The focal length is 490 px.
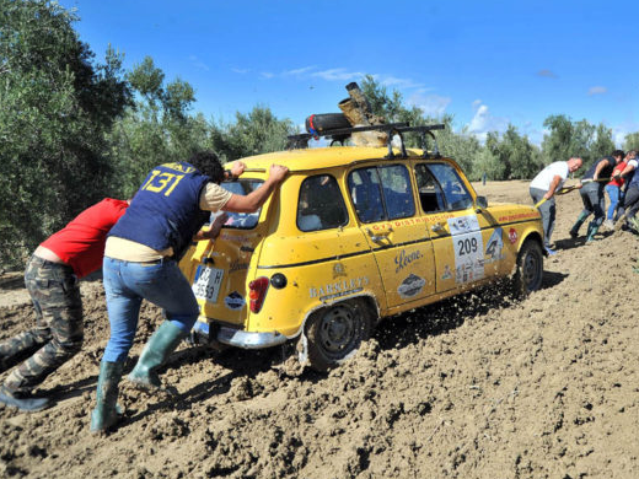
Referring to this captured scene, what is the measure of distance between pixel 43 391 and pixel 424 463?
3290 millimetres

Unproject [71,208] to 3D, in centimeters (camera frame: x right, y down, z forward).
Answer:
(-493, -63, 989)

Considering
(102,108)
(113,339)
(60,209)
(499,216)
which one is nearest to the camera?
(113,339)

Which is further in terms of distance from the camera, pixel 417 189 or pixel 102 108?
pixel 102 108

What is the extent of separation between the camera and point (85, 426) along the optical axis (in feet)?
12.2

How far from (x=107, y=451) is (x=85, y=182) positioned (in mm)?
7973

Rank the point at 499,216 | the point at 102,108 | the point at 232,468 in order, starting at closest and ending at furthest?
the point at 232,468
the point at 499,216
the point at 102,108

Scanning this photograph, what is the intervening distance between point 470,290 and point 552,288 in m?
1.95

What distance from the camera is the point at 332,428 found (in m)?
3.54

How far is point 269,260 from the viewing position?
3.93m

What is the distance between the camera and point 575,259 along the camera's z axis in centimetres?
858

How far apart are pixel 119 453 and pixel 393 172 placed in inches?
134

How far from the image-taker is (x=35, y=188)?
26.6 ft

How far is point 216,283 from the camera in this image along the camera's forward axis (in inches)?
167

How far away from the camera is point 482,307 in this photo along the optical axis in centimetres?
602

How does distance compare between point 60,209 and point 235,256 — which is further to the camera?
point 60,209

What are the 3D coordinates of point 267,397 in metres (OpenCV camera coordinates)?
(-0.43, 1.32, 4.10)

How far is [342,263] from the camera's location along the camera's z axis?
167 inches

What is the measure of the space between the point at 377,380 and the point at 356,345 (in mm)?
479

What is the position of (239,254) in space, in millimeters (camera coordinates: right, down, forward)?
(-670, 128, 4108)

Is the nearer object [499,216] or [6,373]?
[6,373]

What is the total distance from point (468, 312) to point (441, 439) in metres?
2.68

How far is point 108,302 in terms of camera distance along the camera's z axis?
3.80m
